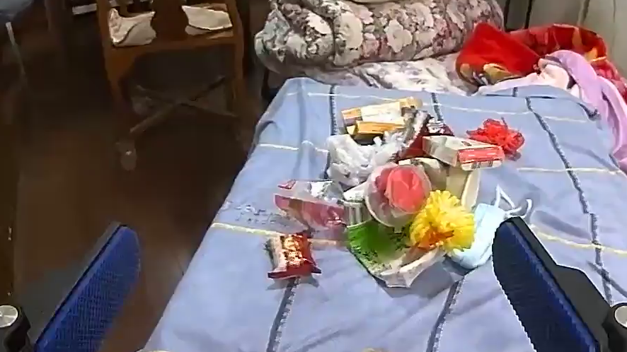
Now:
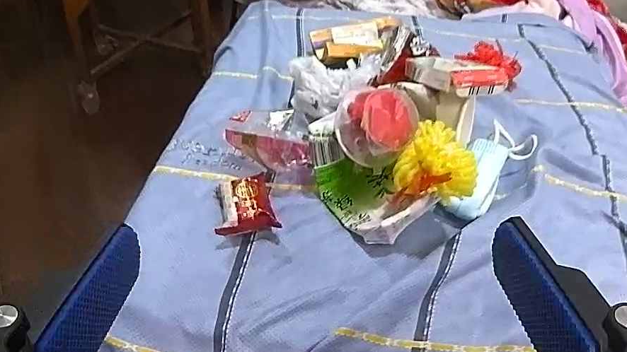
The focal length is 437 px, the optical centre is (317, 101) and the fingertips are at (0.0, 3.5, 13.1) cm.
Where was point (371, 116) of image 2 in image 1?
[393, 187]
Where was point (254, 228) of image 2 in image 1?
[298, 274]
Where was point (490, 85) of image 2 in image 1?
[490, 160]
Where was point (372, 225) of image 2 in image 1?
[392, 271]
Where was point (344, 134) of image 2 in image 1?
[372, 201]
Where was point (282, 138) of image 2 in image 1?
[321, 203]
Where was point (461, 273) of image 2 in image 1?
[462, 310]
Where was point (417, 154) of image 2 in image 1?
[428, 216]
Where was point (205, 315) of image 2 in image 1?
[258, 339]
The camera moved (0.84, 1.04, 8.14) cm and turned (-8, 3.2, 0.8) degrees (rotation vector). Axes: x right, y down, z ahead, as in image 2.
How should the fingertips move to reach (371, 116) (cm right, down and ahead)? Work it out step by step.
In image 1: (393, 187)
Lens distortion: small
Corrected for the turn = (393, 187) rotated by (8, -3.2, -0.8) degrees = (368, 124)
Parallax in y = 124 − 116 = 8 px, too small to triangulate
Estimated depth ≈ 28.3 cm
Right of the camera = (x − centre x) × depth ÷ focal length = (371 − 317) × 28.3 ÷ 437 = 3.5 cm
Down from the camera = (y − centre y) × depth ÷ focal length = (116 − 101) × 28.3 ÷ 437 = 1.0 cm
From the fingertips = (right, down, depth) − fingertips = (3.5, 1.0, 28.3) − (0.0, 3.5, 13.1) = (3.5, -2.5, 15.2) cm
Would closing now pinch that exact spot? no
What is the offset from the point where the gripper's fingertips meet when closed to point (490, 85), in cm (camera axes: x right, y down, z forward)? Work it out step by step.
In image 1: (490, 160)
Lens distortion: too large to triangulate
Estimated depth ≈ 30.2 cm
Right of the camera ≈ 12.7 cm
Down from the camera ≈ -1.2 cm
From the fingertips = (right, down, depth) − fingertips = (12.7, -1.2, 30.2) − (0.0, 3.5, 13.1) = (12.7, -4.7, 17.1) cm
Would closing now pinch that exact spot? no
